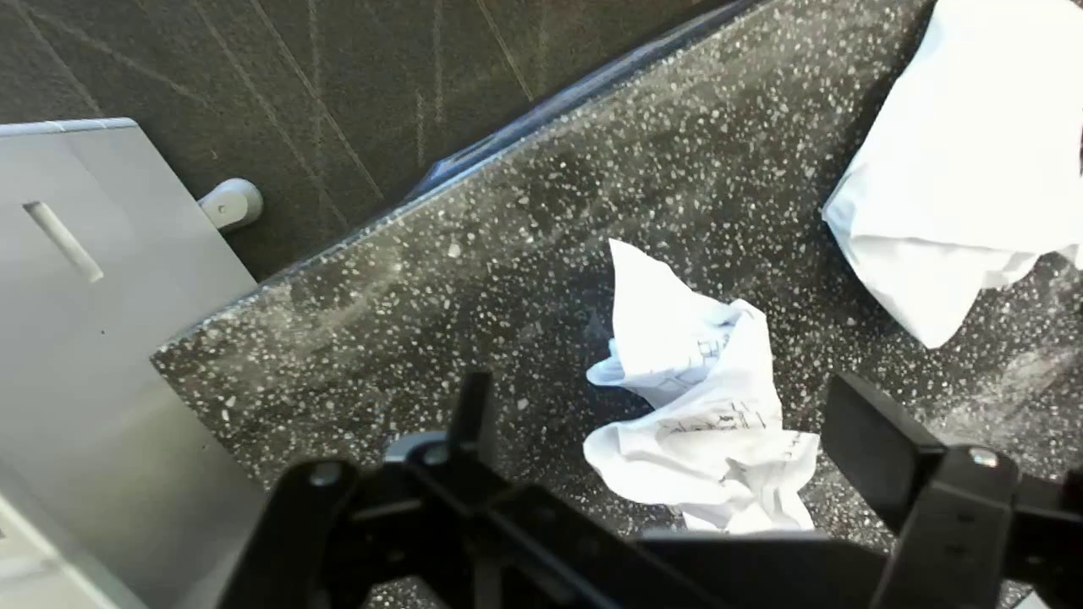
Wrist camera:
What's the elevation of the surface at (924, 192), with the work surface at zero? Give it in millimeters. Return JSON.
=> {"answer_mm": 28}
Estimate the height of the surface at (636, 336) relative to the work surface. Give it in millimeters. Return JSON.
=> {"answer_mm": 33}
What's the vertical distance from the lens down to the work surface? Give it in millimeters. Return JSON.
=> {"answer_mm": 241}
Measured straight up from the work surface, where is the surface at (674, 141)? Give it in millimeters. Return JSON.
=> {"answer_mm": 0}
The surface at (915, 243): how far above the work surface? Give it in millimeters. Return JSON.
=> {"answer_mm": 28}
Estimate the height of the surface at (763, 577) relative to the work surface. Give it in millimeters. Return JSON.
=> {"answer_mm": 177}
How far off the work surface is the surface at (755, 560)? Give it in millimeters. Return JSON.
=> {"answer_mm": 175}
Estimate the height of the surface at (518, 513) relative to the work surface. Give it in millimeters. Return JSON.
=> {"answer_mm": 168}
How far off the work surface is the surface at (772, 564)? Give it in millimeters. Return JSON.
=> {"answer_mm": 175}
